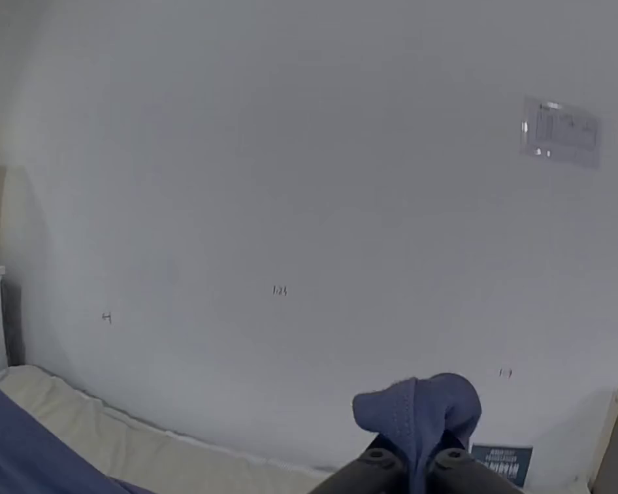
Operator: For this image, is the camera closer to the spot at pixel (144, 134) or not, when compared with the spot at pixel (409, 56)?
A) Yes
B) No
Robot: B
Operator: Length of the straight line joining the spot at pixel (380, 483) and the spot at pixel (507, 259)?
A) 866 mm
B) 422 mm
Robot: A
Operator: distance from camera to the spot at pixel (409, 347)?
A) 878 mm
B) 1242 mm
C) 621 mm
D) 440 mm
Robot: A
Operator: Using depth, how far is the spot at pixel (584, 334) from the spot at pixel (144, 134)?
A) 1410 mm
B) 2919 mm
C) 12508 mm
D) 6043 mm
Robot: A
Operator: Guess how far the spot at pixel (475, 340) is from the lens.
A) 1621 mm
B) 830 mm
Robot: B
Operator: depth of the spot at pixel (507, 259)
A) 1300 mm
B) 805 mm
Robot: B
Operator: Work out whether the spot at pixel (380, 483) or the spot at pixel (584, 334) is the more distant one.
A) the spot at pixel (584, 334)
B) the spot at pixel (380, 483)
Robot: A
